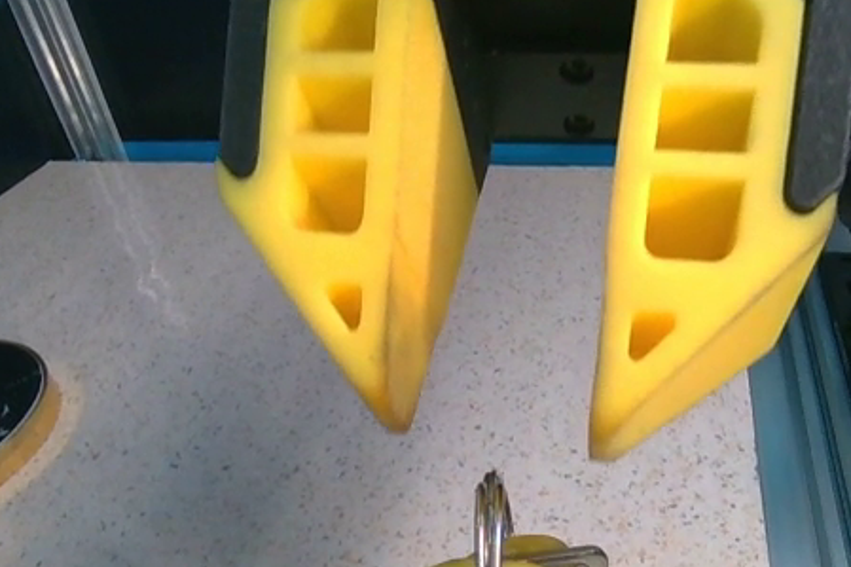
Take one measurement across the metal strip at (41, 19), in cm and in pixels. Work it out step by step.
Physical size ≈ 5.4 cm
Endpoints: (19, 29), (69, 7)
Size in pixels = √((69 − 19)² + (29 − 7)²) = 55 px
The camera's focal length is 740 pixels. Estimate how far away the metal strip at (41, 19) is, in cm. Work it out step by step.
Distance from the camera = focal length × physical size / size in pixels = 740 × 5.4 / 55 = 72.7 cm
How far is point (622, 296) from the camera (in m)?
0.09
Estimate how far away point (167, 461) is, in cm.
42.3
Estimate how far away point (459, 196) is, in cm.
12.5
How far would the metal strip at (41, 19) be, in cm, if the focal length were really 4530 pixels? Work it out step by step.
Distance from the camera = focal length × physical size / size in pixels = 4530 × 5.4 / 55 = 444.8 cm
